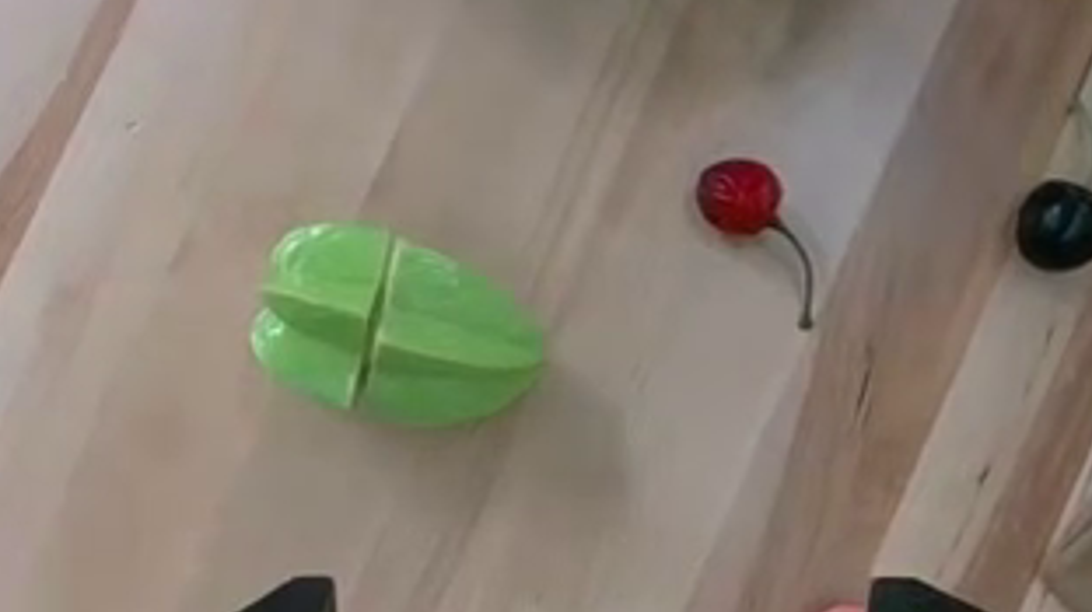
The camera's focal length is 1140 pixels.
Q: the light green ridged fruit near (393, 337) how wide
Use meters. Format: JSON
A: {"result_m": 0.046}
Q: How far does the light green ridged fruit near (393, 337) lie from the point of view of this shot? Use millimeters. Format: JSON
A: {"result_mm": 290}
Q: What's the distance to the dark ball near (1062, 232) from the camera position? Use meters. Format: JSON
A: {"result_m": 0.311}
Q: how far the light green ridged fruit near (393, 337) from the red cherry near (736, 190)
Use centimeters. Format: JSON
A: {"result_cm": 10.6}
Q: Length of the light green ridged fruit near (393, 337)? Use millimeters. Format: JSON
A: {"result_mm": 75}
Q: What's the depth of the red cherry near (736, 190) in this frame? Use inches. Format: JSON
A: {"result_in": 12.4}
